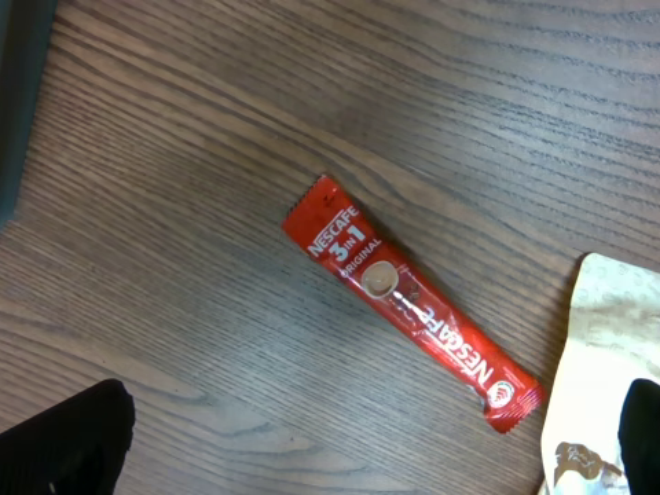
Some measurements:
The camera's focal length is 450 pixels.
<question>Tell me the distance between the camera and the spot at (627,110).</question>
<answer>181 mm.</answer>
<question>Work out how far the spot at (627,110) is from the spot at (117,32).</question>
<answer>230 mm.</answer>
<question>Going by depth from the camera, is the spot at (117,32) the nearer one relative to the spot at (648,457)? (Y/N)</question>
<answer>N.</answer>
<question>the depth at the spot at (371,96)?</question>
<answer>199 mm.</answer>
